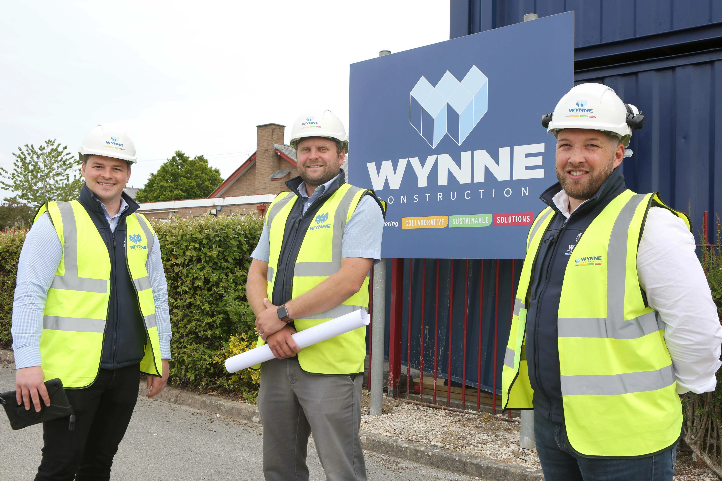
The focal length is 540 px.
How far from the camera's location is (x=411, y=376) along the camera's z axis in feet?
19.7

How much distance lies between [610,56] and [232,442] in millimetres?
4931

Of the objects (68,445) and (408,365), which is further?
(408,365)

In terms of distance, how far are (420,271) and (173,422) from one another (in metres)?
2.99

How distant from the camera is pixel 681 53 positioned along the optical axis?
470 cm

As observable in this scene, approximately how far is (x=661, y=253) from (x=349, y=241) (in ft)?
4.29

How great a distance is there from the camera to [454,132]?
473cm

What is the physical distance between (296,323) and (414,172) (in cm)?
269

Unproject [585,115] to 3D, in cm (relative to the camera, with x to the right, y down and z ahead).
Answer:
(85, -47, 204)

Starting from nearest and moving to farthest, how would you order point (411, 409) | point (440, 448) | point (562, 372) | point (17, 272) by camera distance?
point (562, 372) → point (17, 272) → point (440, 448) → point (411, 409)

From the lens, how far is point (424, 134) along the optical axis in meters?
4.91

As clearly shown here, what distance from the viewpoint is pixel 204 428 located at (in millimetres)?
5199

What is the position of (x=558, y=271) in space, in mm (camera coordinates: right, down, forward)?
(745, 117, 2039)

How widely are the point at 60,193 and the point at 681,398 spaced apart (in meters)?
38.9

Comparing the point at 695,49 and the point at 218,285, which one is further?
the point at 218,285

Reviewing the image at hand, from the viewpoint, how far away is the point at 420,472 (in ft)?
13.6

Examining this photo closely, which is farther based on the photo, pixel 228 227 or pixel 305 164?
pixel 228 227

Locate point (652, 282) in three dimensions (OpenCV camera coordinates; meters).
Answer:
(0.97, 0.14, 1.81)

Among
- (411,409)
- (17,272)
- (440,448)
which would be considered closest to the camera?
(17,272)

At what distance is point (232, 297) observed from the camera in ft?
19.1

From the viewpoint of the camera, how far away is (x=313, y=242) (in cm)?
263

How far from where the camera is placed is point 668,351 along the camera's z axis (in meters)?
1.89

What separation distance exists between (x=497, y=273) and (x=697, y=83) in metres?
2.34
